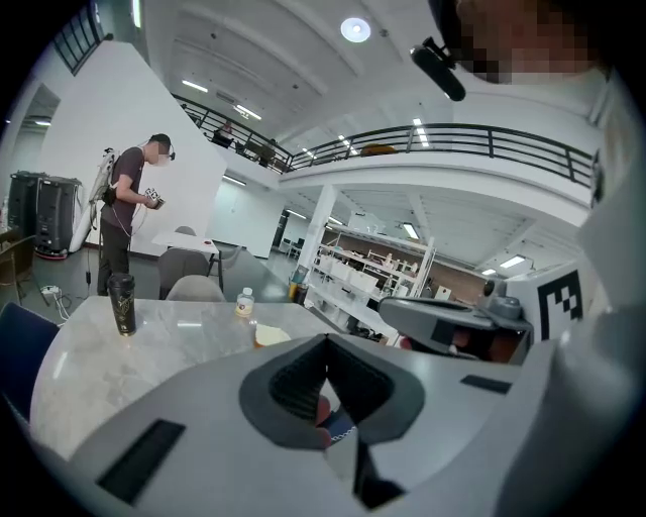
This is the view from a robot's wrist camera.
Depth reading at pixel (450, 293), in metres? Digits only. 4.52
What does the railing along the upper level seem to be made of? It seems to be made of metal.
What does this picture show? It shows a wide fisheye view of a big white room with a table, chairs, shelves, an upper balcony and a person standing on the left, seen past grey and black gripper parts.
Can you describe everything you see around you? I'm in a large, bright indoor space with white walls and an upper level edged by dark railings. A person in a dark cap stands on the left holding something, near tables and chairs, and white shelves full of items stand in the background. Closer to me is a pale round-edged table with a dark cup and a small bottle on it, with grey and black gripper parts in front.
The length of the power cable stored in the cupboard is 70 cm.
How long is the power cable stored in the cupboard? It is 70 cm long.
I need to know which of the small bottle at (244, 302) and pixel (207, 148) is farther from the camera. pixel (207, 148)
